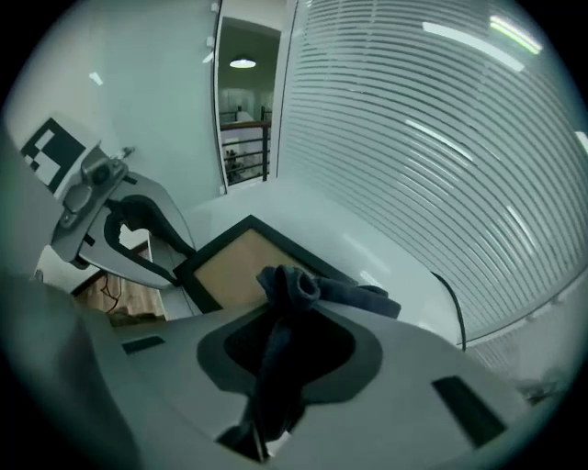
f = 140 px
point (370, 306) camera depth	10 cm
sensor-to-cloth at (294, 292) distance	8 cm
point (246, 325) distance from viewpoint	6 cm
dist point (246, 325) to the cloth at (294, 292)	3 cm
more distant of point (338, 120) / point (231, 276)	Point (338, 120)
